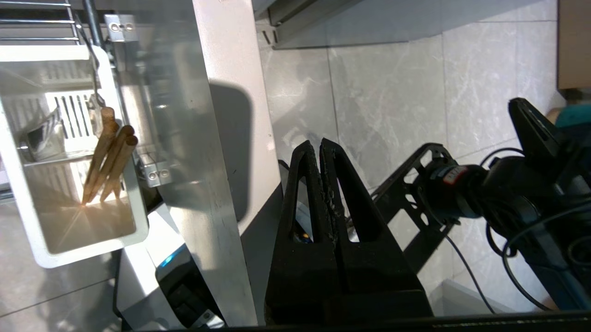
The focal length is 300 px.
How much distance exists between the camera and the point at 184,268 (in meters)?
0.583

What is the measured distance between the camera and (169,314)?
0.591 m

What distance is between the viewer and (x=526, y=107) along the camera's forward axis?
33.2 centimetres

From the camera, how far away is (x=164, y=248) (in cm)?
56.8
